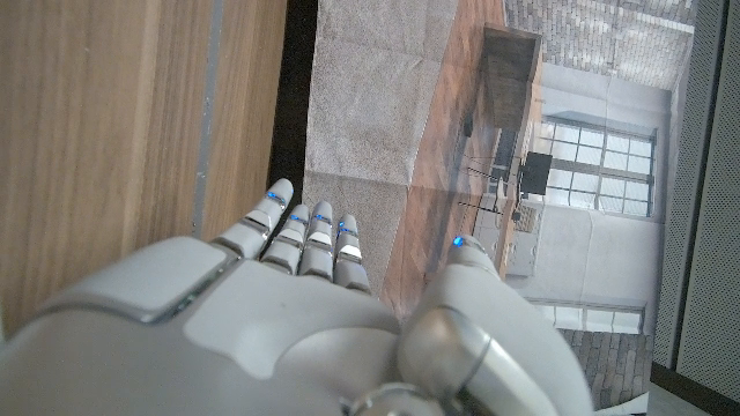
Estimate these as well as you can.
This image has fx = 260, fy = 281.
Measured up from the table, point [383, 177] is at 21.1 cm.
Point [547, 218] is 56.3 cm above the table.
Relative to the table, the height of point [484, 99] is 38.9 cm.
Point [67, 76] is 0.0 cm above the table.
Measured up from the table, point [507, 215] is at 47.2 cm.
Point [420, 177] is 28.3 cm above the table.
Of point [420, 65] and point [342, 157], point [420, 65] is higher.
